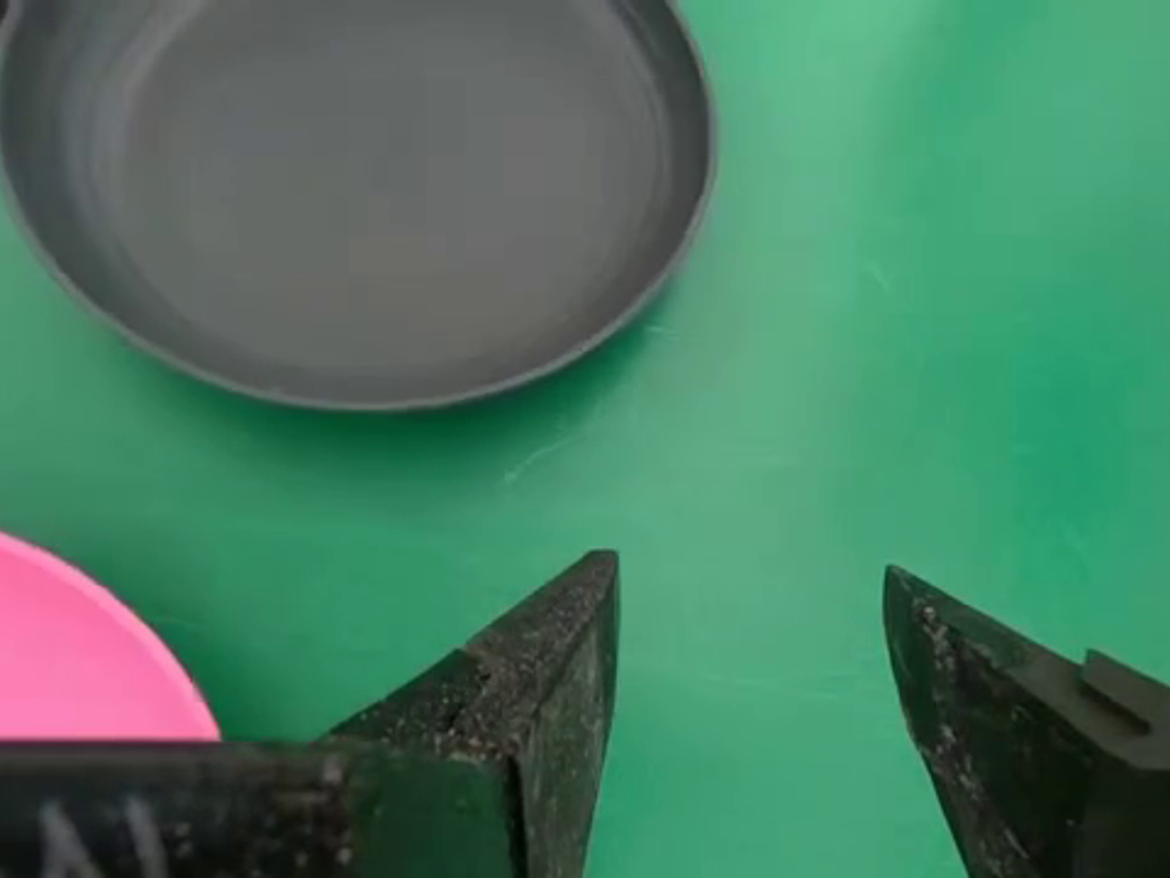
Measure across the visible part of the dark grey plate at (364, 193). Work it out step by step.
Actual size ≈ 17.6 cm
Edge pixels: (18, 204), (700, 204)
Size in pixels = 700 - 18 = 682 px
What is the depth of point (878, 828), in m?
0.202
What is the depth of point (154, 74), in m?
0.229
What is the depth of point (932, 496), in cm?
23.5
